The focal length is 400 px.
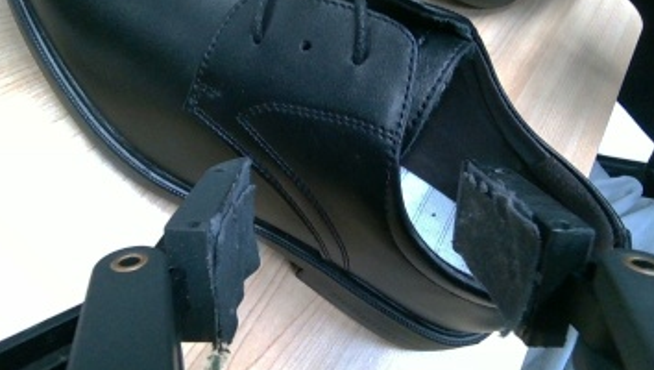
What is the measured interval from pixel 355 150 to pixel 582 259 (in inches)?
2.51

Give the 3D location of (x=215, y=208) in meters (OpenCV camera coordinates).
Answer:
(-0.022, 0.004, 0.078)

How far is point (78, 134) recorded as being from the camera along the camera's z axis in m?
0.169

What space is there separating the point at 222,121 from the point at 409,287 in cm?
8.7

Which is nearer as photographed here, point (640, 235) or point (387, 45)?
point (387, 45)

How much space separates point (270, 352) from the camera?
17.2 cm

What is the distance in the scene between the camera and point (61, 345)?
0.210ft

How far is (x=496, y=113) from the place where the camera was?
16.0 centimetres

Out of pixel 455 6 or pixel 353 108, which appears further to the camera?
pixel 455 6

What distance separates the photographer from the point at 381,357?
0.192 m

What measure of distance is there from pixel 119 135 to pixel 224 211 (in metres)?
0.108

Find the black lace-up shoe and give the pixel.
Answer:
(313, 128)

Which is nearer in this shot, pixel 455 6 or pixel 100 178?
pixel 100 178

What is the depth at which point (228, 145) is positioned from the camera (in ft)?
0.450

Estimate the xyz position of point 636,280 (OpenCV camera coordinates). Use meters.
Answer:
(0.048, 0.015, 0.064)

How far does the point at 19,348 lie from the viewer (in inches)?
2.38

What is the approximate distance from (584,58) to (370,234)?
34.4cm

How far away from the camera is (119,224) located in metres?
0.164
